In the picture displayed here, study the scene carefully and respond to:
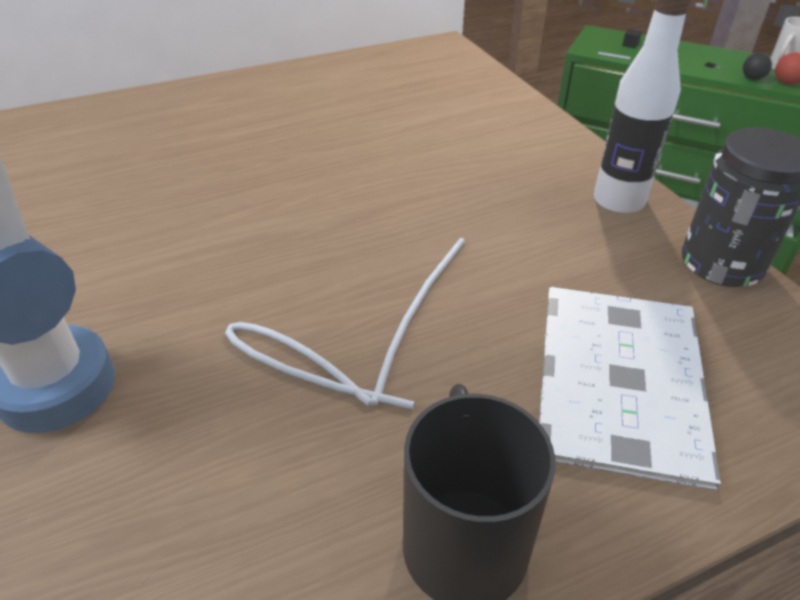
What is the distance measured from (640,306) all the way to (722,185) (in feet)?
0.433

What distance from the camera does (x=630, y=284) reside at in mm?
673

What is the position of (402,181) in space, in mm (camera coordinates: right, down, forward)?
(3, -143, 809)

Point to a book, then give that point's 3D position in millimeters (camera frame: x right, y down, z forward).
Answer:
(626, 388), at (190, 74, 562)

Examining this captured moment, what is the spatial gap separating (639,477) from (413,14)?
86.8 centimetres

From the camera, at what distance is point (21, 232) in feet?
1.512

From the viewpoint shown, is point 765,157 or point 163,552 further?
point 765,157

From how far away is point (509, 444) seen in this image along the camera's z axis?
1.444 ft

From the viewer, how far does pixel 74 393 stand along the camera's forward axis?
0.526m

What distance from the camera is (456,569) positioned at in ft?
1.313

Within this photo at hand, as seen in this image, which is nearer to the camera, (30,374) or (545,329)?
(30,374)

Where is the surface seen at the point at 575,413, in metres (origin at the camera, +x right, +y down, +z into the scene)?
(0.142, 0.092, 0.542)

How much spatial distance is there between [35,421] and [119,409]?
61 millimetres

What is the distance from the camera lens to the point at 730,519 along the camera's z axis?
484mm

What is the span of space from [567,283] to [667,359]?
12.9 centimetres

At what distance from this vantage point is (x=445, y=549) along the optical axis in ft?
1.278

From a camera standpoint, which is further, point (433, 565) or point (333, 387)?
point (333, 387)

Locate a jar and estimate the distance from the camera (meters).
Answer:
(745, 207), 0.606 meters

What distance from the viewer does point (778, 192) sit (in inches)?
23.13
